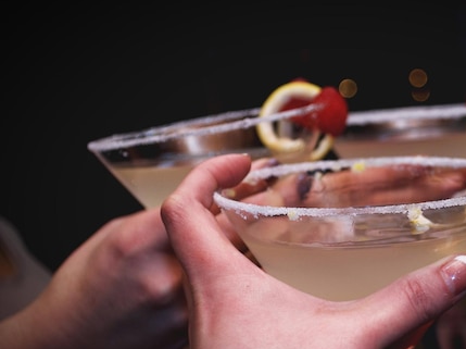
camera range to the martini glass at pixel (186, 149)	47.1 centimetres
